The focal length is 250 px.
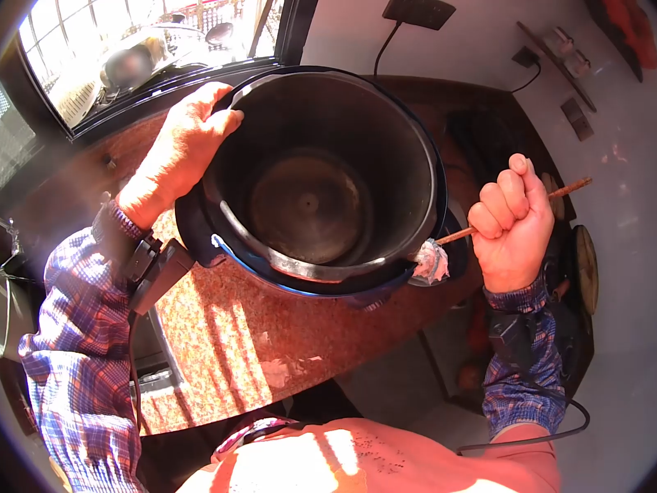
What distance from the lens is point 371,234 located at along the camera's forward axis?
39.5 centimetres

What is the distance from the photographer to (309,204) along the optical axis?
36.6 cm

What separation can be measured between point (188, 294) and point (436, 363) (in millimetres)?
1388

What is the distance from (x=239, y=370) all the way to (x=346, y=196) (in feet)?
1.143

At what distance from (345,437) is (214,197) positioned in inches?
11.59

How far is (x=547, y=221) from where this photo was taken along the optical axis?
0.526 ft

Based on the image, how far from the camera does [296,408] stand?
620mm

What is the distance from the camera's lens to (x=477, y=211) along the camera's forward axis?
0.654 ft

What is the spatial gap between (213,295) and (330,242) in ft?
0.751

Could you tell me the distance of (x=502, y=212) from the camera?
184mm

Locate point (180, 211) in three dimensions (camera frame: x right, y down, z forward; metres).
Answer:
(-0.134, -0.030, 0.199)

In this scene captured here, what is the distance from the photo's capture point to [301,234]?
1.157 ft

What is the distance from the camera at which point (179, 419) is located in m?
0.330

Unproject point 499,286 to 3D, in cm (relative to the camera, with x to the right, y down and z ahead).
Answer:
(16.4, 4.0, 20.1)

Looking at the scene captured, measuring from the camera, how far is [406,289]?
488 millimetres

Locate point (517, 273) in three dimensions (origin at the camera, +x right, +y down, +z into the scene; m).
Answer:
(0.172, 0.027, 0.183)

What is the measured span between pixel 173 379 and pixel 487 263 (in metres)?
0.521
